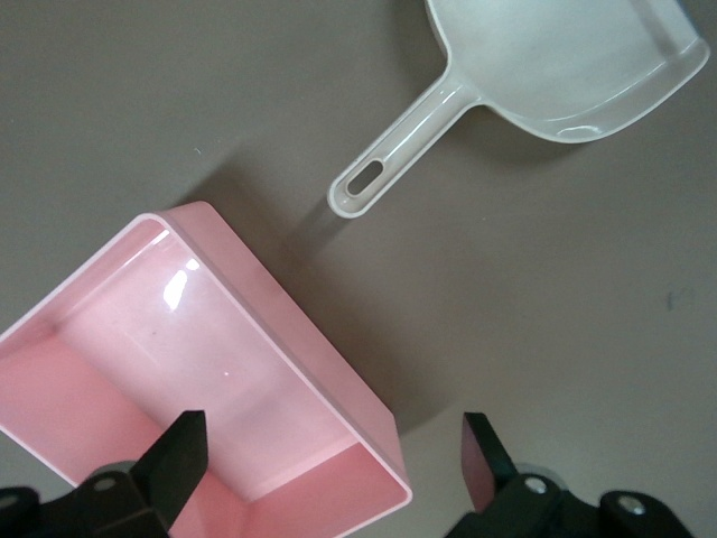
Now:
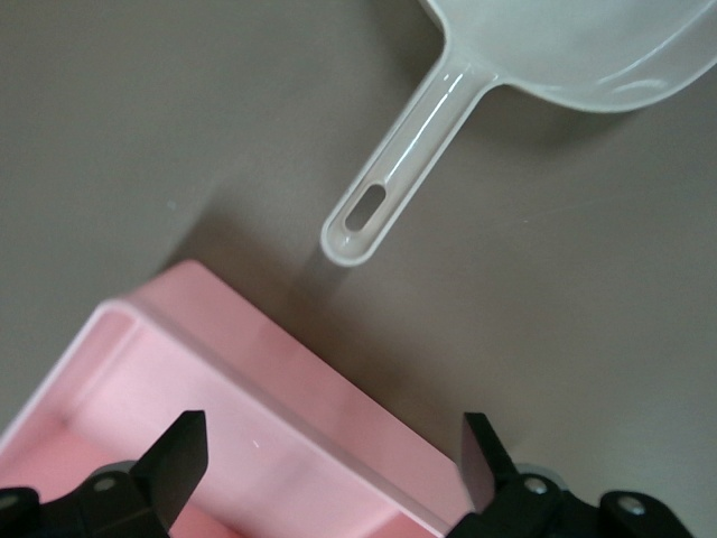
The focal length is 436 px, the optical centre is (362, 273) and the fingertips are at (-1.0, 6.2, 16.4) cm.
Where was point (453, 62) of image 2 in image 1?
[449, 81]
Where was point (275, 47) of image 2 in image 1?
[312, 40]
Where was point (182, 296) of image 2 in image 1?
[198, 225]
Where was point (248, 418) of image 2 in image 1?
[225, 349]
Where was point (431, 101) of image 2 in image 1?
[428, 108]
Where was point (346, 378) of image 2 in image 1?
[314, 323]
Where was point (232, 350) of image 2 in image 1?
[235, 277]
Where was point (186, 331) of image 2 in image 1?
[203, 250]
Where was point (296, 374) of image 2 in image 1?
[279, 309]
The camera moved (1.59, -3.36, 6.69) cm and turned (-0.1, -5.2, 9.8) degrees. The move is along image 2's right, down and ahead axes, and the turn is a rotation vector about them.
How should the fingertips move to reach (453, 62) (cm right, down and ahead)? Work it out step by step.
Same point in image 1: (449, 81)
Lens distortion: small
Without the rotation = (449, 81) rotated by (0.1, 5.2, -9.8) degrees = (456, 61)
Parallax in x = 456 − 453 = 3 px, too small to triangulate
Depth ≈ 22.0 cm
Right of the camera ≈ 4.6 cm
Down from the camera ≈ -10.8 cm
From the fingertips = (right, down, depth) − fingertips = (4.6, -10.8, 22.0) − (-1.0, 6.2, 16.4) = (5.6, -17.0, 5.6) cm
Between the fingers? no
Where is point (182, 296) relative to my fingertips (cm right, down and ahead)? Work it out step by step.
Same point in image 1: (198, 225)
Lens distortion: small
Without the rotation = (198, 225) rotated by (0.1, 5.2, -9.8) degrees = (236, 250)
Parallax in x = 236 − 182 = 54 px
Pixels from centre = 236 − 362 = -126 px
Depth = (focal length × move right − pixels from centre × move ahead) / parallax = (436 × 1.59 − (-126) × 6.69) / 54 = (693.24 − (-842.94)) / 54 = 1536.18 / 54 = 28.4 cm
Right of the camera = (x − centre x) × depth / focal length = (182 − 362) × 28.4 / 436 = -11.7 cm
Down from the camera = (y − centre y) × depth / focal length = (296 − 273) × 28.4 / 436 = 1.5 cm
From the fingertips = (right, down, depth) − fingertips = (-11.7, 1.5, 28.4) − (-1.0, 6.2, 16.4) = (-10.7, -4.7, 12.0) cm
Between the fingers? no
